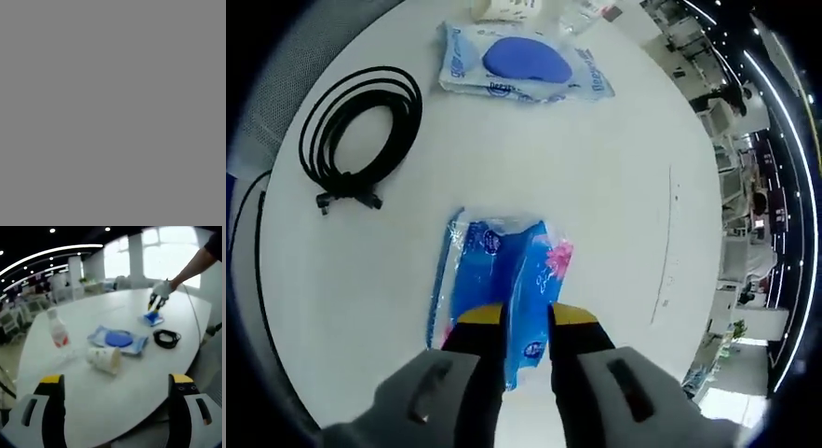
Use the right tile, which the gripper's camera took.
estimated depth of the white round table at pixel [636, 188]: 23.9cm
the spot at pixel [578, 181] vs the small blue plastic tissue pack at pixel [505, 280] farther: The spot at pixel [578, 181]
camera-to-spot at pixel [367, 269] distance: 11.3cm
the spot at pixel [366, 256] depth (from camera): 11.4cm
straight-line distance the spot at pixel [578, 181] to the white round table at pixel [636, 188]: 10.6cm
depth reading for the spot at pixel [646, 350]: 24.8cm
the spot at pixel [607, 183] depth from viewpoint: 21.4cm
